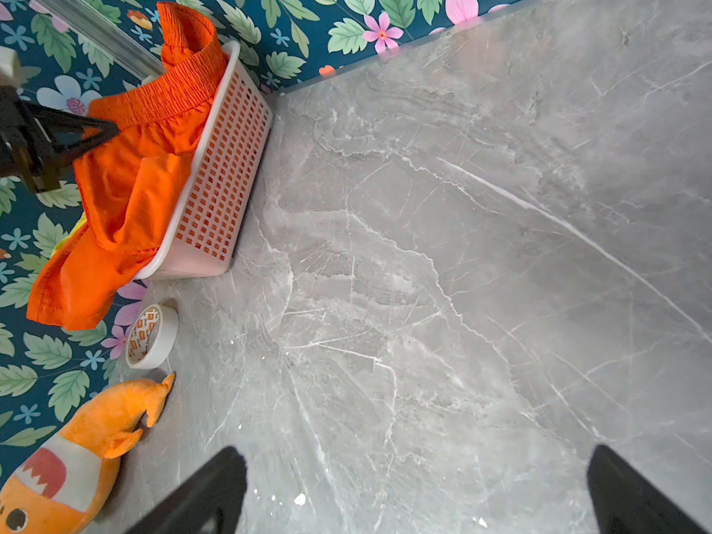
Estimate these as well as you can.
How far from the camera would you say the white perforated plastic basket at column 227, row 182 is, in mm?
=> It's roughly 520 millimeters from the lens.
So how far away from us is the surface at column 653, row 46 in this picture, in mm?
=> 257 millimeters or so.
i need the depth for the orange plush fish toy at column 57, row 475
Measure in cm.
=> Estimated at 47.8 centimeters.
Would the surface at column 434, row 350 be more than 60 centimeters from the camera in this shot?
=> no
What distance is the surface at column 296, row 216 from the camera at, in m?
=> Depth: 0.488 meters.
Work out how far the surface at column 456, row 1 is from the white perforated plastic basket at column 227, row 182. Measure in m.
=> I'd say 0.380 meters.
